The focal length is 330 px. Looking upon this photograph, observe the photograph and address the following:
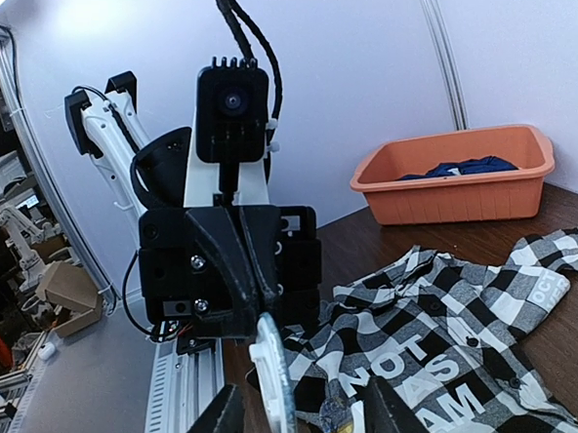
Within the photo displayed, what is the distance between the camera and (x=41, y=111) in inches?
22.42

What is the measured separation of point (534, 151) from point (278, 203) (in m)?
0.579

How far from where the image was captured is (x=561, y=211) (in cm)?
45.0

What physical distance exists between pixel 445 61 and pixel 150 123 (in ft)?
2.405

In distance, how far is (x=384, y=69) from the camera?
72.4 cm

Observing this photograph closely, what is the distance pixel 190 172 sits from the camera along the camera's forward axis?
17.7cm

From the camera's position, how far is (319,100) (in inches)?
28.20

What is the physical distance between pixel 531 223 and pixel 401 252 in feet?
0.791

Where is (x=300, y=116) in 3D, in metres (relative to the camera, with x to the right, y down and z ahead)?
(0.024, -0.223, 0.718)

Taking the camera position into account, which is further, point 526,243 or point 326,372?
point 526,243

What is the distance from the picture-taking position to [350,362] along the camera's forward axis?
334mm

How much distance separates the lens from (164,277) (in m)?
0.167

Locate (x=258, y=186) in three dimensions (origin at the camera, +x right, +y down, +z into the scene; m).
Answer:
(-0.017, -0.017, 0.184)

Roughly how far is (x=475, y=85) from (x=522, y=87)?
6.07 inches

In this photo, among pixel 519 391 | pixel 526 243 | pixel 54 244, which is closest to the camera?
pixel 519 391

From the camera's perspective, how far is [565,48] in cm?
39.5

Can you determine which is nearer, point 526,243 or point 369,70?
point 526,243

